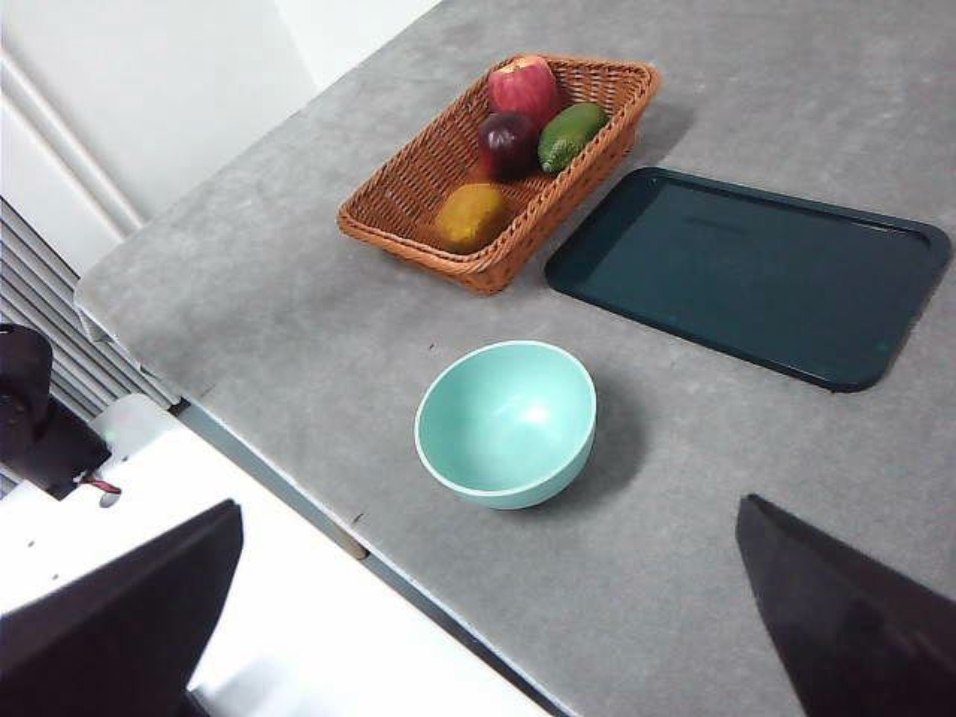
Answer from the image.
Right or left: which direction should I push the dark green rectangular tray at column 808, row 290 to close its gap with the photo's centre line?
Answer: left
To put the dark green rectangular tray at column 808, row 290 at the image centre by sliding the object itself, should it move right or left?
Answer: left
